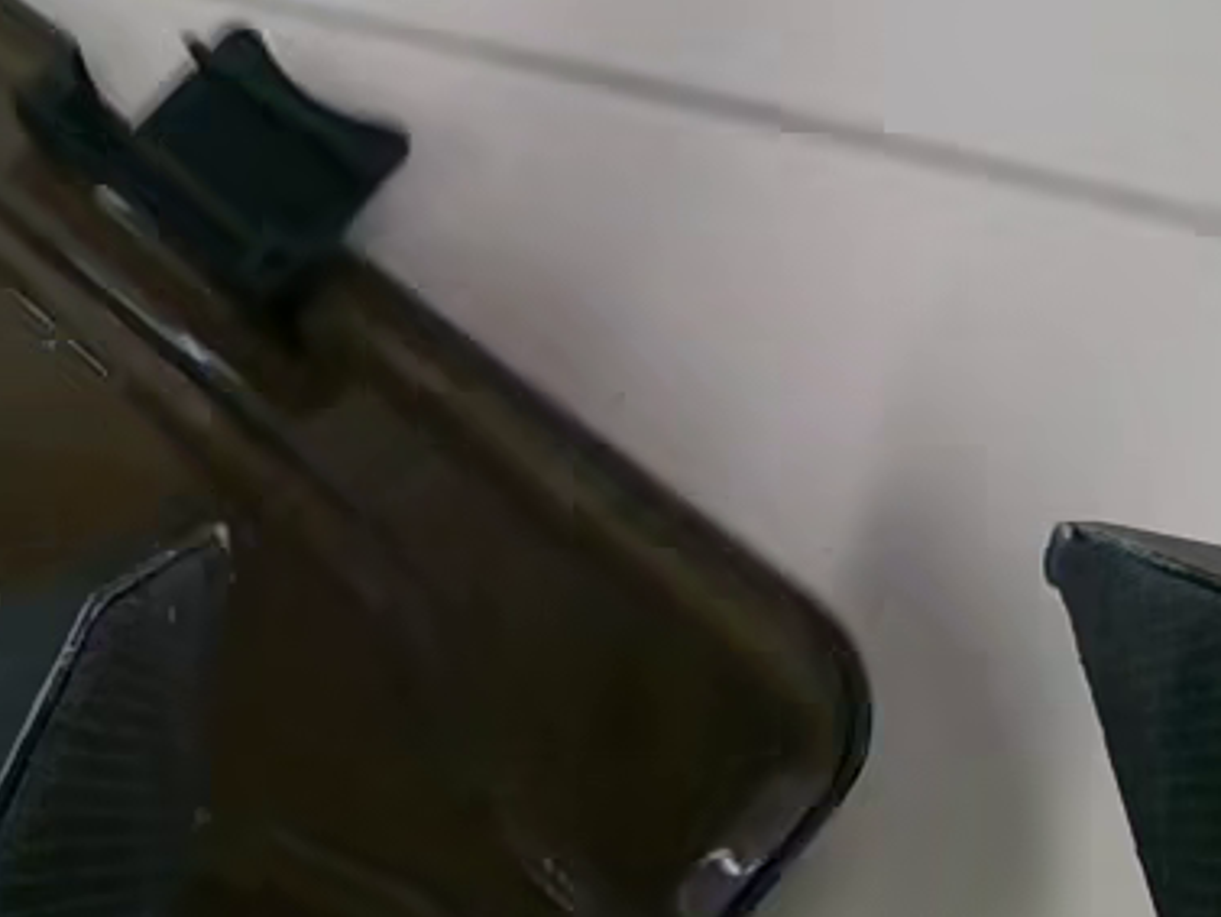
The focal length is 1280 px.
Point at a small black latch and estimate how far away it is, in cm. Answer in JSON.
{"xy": [251, 173], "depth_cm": 15.9}
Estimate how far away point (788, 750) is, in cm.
11.8
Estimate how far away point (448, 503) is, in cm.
14.2
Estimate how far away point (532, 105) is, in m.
0.164
